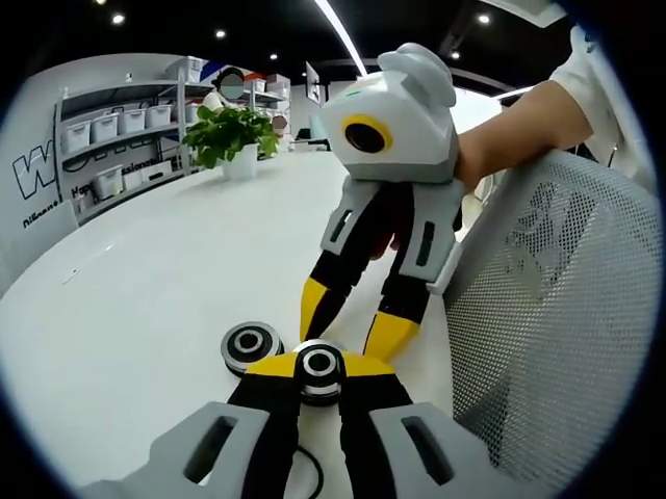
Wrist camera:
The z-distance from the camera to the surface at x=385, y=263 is 9.8 in.
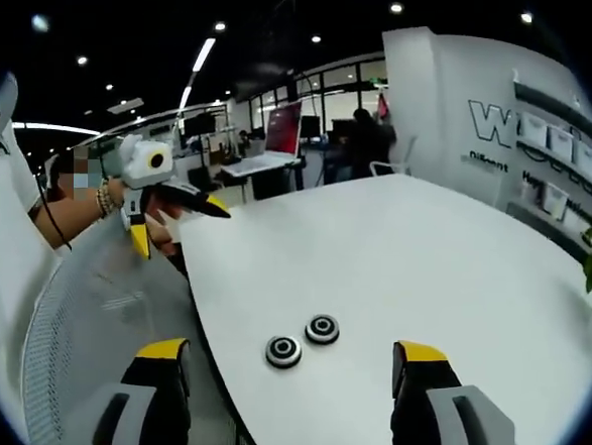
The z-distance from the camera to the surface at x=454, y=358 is 7.1 in.
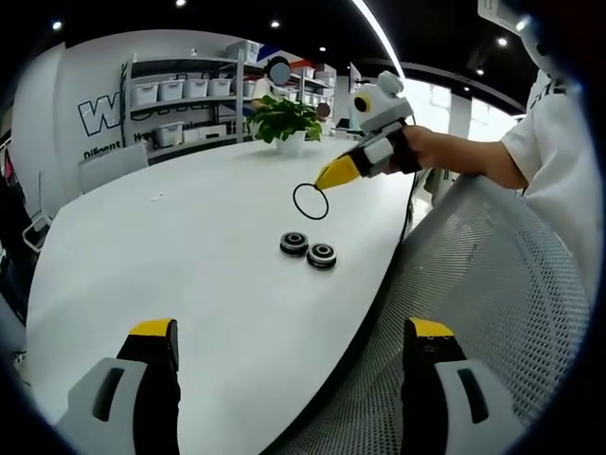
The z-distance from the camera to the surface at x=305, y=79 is 120.2 in.
